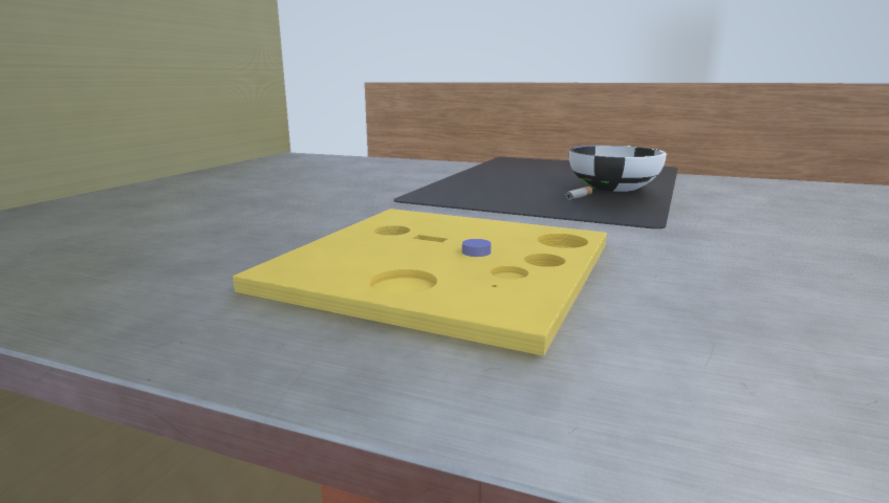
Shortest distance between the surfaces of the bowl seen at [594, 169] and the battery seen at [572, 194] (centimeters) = 1.8
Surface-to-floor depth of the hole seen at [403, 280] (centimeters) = 0.7
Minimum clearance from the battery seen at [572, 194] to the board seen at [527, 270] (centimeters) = 15.8
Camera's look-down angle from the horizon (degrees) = 18
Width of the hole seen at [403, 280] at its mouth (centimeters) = 4.6
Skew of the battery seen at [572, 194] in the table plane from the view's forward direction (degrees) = 45
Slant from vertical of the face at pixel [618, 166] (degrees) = 9
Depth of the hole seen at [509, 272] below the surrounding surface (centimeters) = 0.5
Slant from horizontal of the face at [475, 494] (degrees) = 90
